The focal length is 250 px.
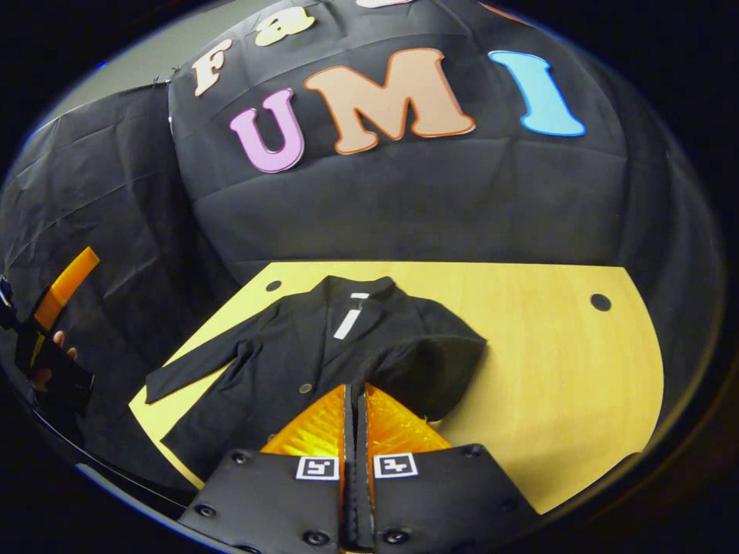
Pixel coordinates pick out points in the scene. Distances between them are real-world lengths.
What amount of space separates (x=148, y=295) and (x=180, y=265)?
230 millimetres

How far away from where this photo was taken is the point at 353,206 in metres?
0.709

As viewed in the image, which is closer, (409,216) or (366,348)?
(366,348)

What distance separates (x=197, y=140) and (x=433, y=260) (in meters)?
1.064

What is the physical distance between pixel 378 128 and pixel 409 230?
32.7 cm

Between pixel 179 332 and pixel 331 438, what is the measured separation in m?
1.179

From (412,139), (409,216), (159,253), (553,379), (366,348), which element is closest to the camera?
(553,379)

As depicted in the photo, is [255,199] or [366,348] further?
[255,199]

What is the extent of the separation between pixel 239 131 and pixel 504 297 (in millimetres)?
956

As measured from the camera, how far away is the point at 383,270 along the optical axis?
67.1cm

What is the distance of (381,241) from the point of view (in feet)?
2.436

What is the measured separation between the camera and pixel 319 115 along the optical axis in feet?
1.826

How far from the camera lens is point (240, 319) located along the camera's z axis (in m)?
0.626

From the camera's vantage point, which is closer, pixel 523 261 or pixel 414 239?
pixel 523 261

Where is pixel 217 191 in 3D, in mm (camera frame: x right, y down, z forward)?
(-603, -415, 852)

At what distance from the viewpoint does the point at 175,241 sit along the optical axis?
88.6 centimetres

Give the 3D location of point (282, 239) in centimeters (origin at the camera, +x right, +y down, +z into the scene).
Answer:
(-31.4, -16.1, 88.4)

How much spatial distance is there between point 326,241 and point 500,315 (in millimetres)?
591

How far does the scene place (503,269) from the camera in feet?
1.767

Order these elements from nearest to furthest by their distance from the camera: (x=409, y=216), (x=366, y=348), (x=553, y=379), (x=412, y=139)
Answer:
1. (x=553, y=379)
2. (x=366, y=348)
3. (x=412, y=139)
4. (x=409, y=216)

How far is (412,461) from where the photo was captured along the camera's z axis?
6.0 centimetres

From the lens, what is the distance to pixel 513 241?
1.891 ft

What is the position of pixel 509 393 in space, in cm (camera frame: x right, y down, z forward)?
(19.9, 17.4, 27.8)
